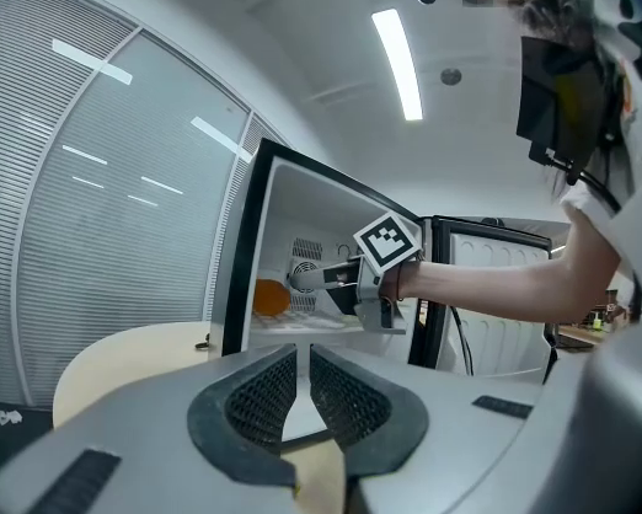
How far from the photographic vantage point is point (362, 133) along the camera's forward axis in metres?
2.668

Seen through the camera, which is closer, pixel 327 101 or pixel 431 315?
pixel 431 315

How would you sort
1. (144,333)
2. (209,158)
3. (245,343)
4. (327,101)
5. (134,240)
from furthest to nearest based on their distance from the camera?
(327,101)
(209,158)
(134,240)
(144,333)
(245,343)

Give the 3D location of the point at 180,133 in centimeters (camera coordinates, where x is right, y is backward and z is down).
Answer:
(-86.6, -83.1, -77.9)

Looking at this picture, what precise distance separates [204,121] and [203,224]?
744 mm

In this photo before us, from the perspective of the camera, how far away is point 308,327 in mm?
304

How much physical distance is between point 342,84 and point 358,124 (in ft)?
2.517

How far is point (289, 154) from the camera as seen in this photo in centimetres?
23.3

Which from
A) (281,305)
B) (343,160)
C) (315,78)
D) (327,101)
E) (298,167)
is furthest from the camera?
(343,160)

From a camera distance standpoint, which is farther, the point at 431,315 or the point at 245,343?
the point at 431,315

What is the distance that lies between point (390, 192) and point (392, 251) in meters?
2.833

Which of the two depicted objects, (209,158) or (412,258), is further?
(209,158)

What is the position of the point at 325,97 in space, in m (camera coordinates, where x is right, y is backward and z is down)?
(0.105, -2.031, -2.141)

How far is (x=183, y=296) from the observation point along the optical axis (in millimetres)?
983

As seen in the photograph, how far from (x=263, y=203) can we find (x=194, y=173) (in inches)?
45.44

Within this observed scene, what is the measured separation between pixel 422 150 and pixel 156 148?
322.4 centimetres

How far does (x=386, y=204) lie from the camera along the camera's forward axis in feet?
1.135

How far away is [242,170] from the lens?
128.6cm

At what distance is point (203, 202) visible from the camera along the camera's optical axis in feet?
3.438

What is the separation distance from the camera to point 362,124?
2486mm

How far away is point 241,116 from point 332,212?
1.514 m

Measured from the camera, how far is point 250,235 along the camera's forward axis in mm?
202

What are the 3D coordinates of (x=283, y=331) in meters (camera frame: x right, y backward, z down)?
(-0.056, -0.270, 0.115)
